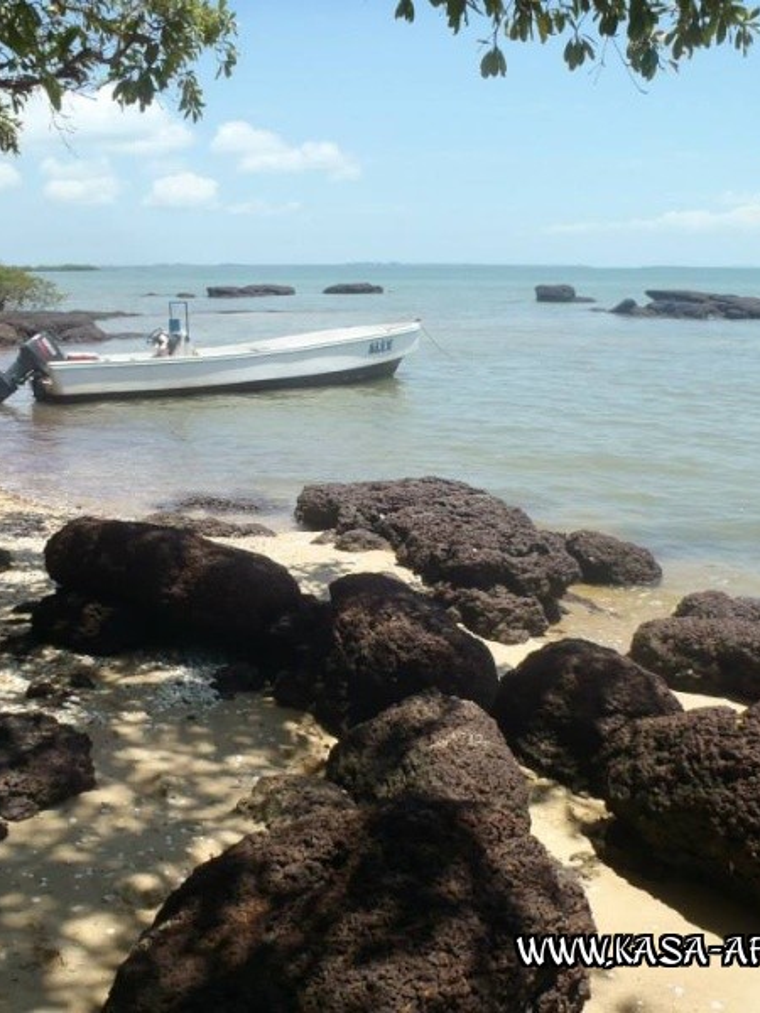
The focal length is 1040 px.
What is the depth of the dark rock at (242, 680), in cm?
574.6
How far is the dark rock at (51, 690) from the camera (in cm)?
534.0
